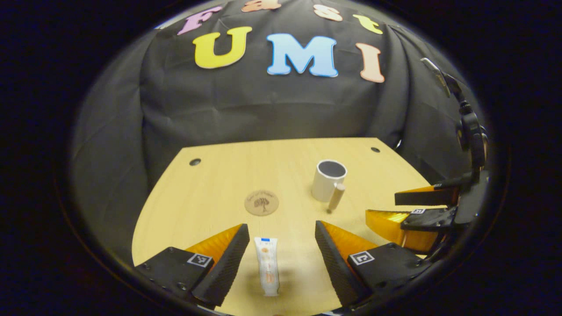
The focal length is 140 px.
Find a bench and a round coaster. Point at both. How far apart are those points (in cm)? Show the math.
Bench: pixel (210, 184), depth: about 48.1 cm
Round coaster: pixel (261, 202), depth: about 41.7 cm
Gap across the image: about 21.4 cm
Depth gap = 48.1 - 41.7 = 6.4 cm
Distance = sqrt(gap across the image^2 + depth gap^2) = sqrt(21.4^2 + 6.4^2) = 22.3 cm
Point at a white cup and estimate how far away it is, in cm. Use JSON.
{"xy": [329, 181], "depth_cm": 34.5}
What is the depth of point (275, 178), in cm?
52.3
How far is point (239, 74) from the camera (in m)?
0.623
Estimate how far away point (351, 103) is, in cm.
80.3
